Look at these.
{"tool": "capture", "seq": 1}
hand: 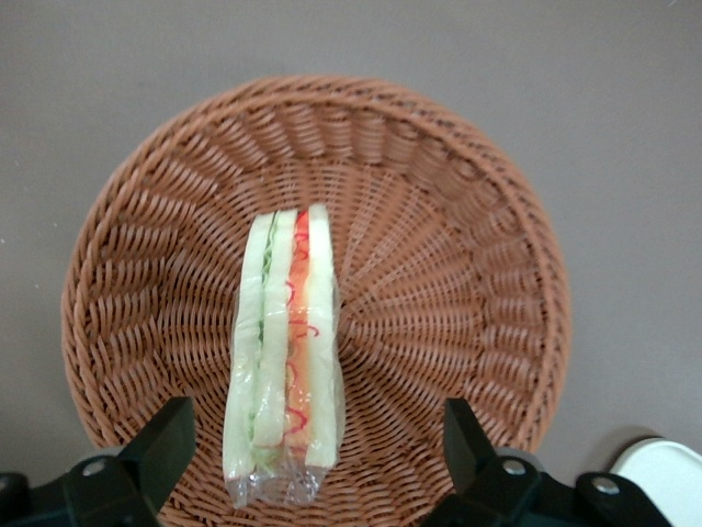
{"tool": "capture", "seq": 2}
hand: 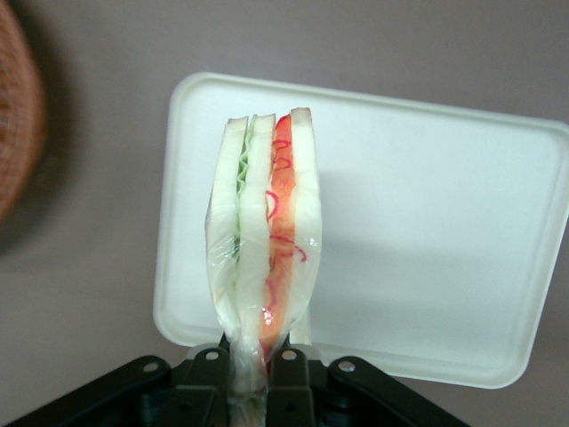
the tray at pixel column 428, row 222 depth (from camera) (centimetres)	33.5
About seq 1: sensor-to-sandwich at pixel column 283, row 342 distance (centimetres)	19.7
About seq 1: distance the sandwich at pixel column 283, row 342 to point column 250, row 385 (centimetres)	2.4
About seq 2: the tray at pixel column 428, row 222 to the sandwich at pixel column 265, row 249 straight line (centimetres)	24.5
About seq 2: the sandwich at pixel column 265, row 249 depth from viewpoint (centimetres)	13.9
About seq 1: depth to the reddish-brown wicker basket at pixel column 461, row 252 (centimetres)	28.7
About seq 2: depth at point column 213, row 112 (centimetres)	32.5
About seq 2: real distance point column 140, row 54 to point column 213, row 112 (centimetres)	8.6
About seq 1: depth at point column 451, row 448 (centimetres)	13.5
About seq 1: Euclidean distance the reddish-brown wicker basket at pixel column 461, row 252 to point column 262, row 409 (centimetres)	16.8
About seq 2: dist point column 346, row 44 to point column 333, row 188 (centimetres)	13.1
